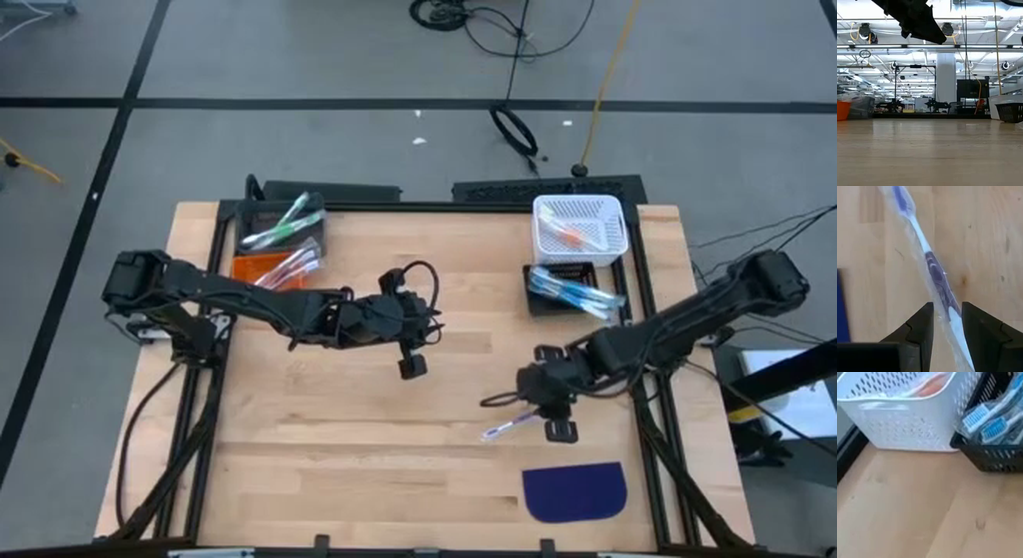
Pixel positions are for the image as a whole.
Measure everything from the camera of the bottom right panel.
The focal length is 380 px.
Between point (954, 529) and point (924, 464), the object deeper in the scene is point (924, 464).
Taking depth into account, point (937, 524) and point (877, 502) are 9 cm apart.
The photo places point (877, 502) at a depth of 45 cm.
In the real scene, point (942, 424) and point (954, 529) are separated by 11 cm, point to point.
The photo places point (963, 498) at a depth of 40 cm.
From the lens, point (931, 512) is about 40 cm away.
Seen from the camera, point (937, 524) lies at a depth of 39 cm.
The distance from point (924, 464) to point (931, 512) is 8 cm.
